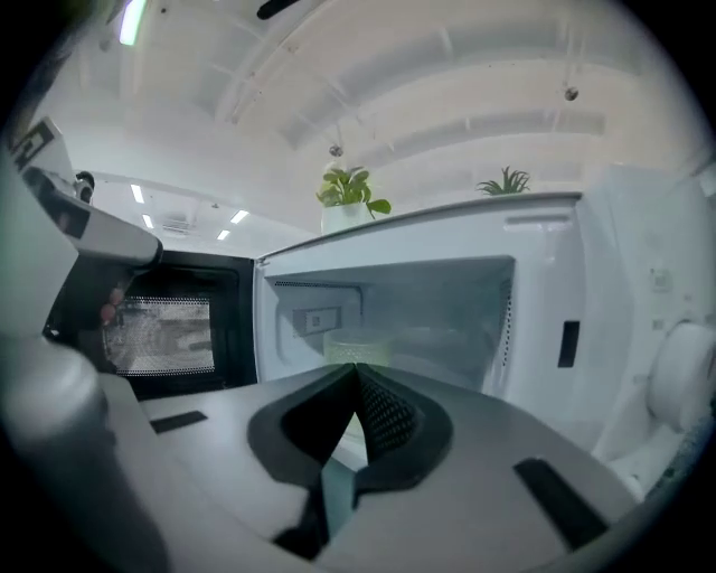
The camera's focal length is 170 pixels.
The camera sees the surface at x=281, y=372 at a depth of 25 cm.
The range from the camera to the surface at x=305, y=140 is 241 cm.
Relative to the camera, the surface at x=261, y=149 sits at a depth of 210 cm.
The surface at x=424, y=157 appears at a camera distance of 273 cm.
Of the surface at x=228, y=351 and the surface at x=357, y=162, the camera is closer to the surface at x=228, y=351.
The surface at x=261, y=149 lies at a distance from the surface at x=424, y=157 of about 296 cm.
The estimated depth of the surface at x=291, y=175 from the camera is 265 cm.
